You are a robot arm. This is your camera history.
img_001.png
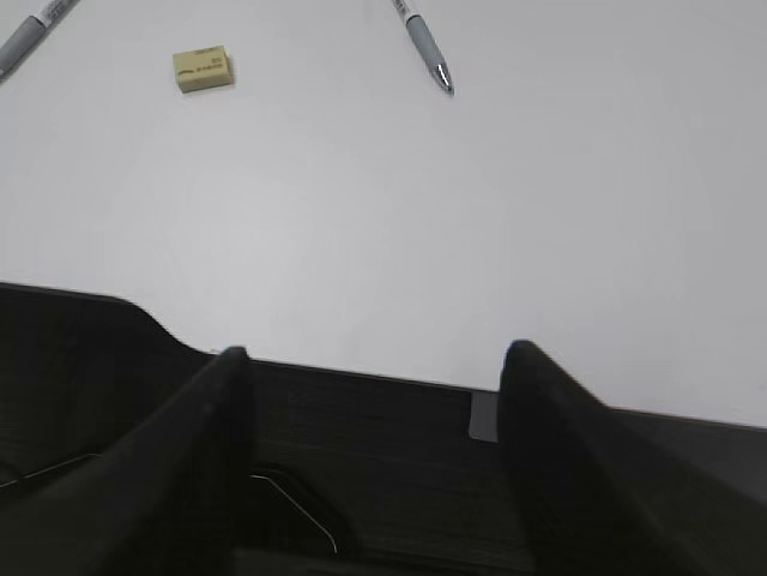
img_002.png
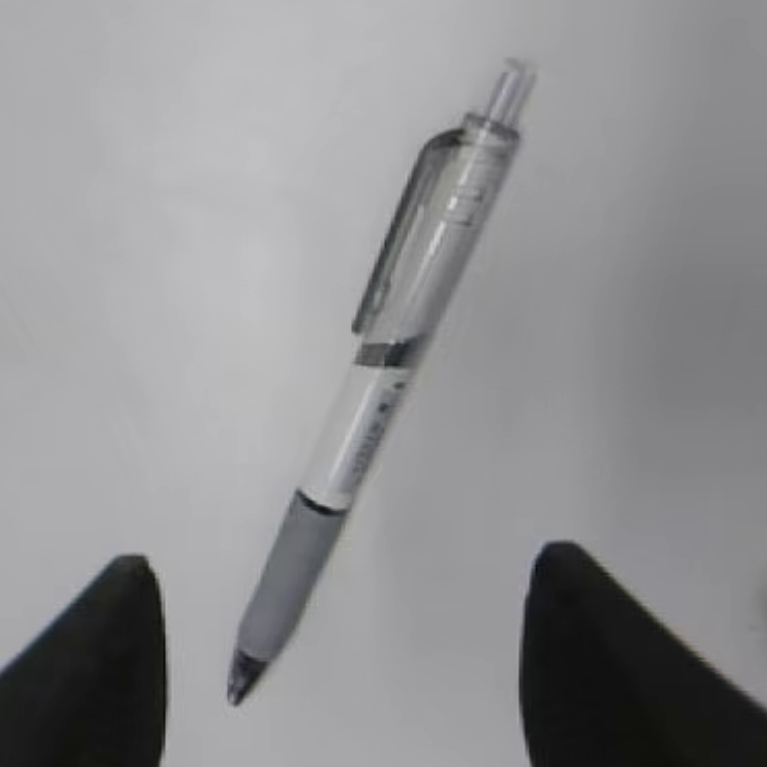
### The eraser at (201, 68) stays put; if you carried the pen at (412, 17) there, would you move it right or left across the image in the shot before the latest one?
left

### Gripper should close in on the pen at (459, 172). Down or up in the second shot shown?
up

